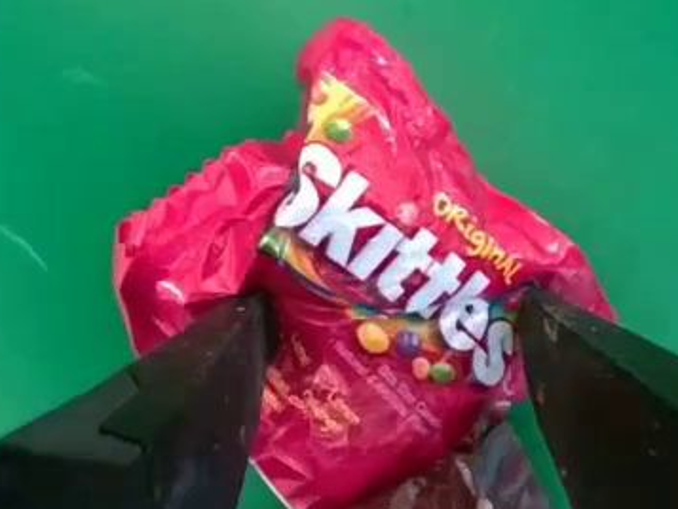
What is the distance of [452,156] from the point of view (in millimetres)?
93

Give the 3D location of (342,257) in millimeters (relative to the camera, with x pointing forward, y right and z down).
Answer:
(90, 1, 0)

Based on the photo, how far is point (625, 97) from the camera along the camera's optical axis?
10.6 cm

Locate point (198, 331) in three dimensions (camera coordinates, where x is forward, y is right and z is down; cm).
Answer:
(8.5, -1.9, 1.0)

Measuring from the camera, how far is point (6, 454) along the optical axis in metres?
0.036

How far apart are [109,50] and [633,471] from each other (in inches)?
3.89

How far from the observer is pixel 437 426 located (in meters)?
0.101

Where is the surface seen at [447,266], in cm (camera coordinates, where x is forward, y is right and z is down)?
(9.3, 1.6, 0.2)

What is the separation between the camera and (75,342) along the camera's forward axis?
0.351ft

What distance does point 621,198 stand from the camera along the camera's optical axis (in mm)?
108

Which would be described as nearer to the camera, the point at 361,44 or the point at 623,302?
the point at 361,44

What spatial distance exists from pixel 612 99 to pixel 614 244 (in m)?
0.025

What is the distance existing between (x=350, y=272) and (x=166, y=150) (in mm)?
39

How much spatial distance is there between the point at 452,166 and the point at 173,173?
1.86 inches

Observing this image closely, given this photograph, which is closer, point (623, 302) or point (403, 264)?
point (403, 264)

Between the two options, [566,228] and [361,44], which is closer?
[361,44]

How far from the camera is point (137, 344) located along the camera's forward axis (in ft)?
0.305

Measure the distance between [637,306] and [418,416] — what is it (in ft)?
0.150

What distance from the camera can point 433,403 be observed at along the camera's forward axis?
0.328 feet

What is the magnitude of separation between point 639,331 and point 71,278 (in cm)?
10.2

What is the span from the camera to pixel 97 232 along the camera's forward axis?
0.347ft
